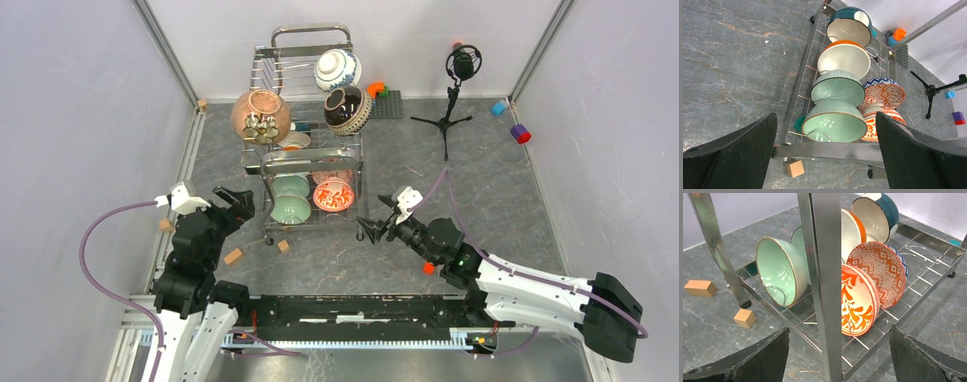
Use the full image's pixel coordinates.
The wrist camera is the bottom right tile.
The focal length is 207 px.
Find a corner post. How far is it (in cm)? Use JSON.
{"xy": [824, 288], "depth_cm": 13.4}
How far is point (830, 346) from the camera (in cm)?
18.6
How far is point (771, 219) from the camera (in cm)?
64.7
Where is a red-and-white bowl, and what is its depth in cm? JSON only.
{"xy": [858, 300], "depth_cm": 35.1}
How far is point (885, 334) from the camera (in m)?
0.306
